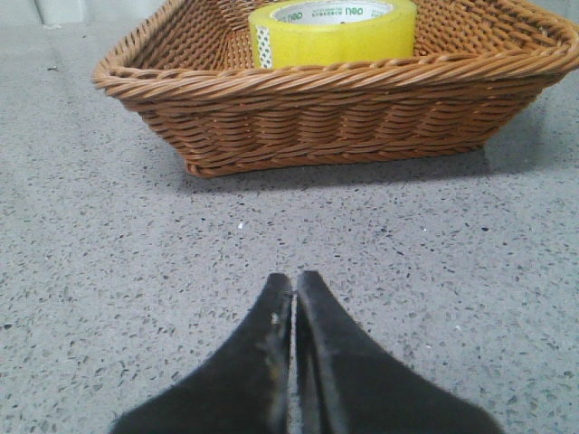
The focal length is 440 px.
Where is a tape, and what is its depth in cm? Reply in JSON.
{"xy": [334, 31], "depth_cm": 25.6}
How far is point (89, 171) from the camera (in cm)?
27.3
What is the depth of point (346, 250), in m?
0.199
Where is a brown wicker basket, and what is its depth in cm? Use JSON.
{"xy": [335, 108], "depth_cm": 21.3}
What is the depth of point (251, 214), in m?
0.226
